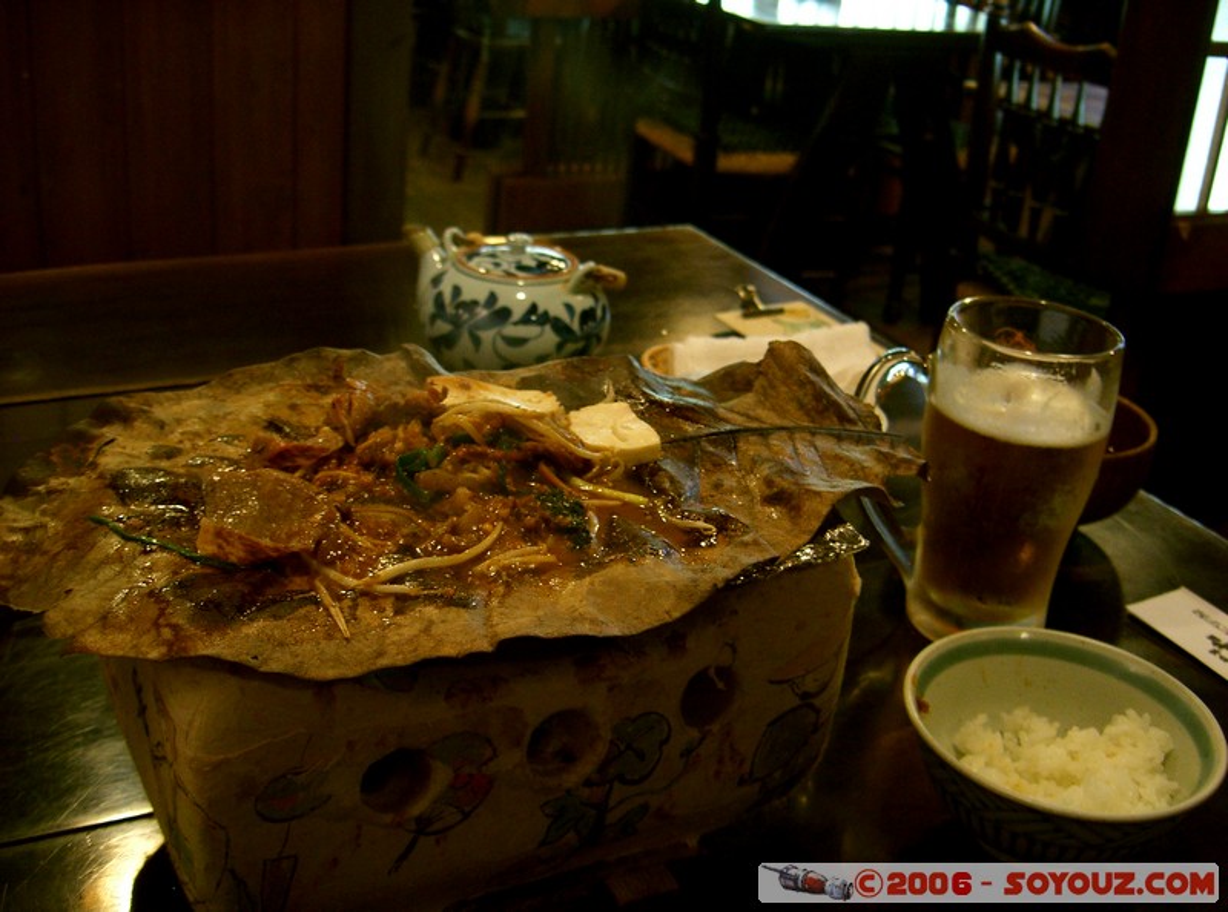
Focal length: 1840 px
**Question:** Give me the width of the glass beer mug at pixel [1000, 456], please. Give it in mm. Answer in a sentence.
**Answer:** The real-world width of the glass beer mug at pixel [1000, 456] is close to 125 millimeters.

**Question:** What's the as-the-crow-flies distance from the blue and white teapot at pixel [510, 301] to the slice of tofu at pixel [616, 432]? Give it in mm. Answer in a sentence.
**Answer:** A straight line from the blue and white teapot at pixel [510, 301] to the slice of tofu at pixel [616, 432] would be 324 millimeters long.

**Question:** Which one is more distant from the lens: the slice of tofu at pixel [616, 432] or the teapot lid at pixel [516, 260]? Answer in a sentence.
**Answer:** Comparing how far the slice of tofu at pixel [616, 432] and the teapot lid at pixel [516, 260] are from the camera, the farther is the teapot lid.

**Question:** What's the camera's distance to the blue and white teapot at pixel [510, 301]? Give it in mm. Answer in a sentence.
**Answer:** The depth of the blue and white teapot at pixel [510, 301] is 1139 millimeters.

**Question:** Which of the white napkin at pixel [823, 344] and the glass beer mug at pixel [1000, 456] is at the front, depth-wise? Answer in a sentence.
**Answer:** Out of the white napkin at pixel [823, 344] and the glass beer mug at pixel [1000, 456], closest to the camera is the glass beer mug.

